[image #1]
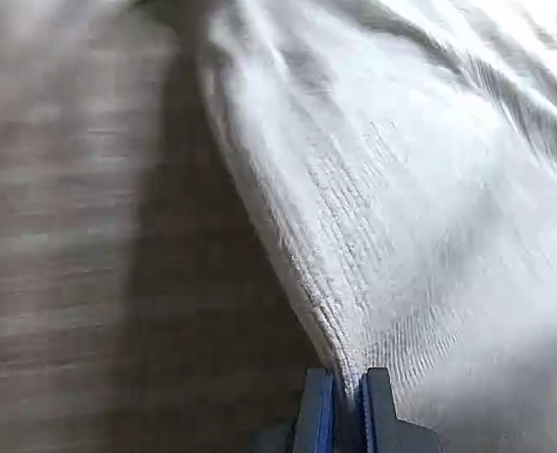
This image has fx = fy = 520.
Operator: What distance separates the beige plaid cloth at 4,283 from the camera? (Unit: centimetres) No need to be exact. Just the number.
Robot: 18
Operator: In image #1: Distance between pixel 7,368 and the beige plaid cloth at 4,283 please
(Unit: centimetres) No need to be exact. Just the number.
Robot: 3
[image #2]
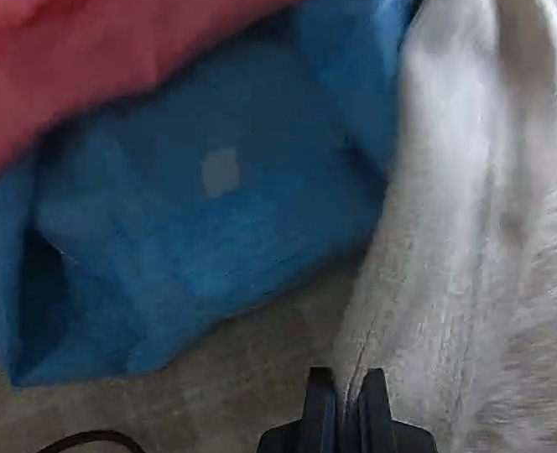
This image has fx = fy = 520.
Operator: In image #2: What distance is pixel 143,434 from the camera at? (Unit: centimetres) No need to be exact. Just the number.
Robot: 19
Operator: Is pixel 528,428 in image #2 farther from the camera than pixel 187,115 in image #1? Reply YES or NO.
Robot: NO
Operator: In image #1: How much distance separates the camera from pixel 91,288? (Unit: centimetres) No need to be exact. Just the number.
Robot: 19
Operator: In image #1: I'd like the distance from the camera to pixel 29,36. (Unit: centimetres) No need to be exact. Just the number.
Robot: 23
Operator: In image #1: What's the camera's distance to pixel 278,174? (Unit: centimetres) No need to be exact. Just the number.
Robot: 17
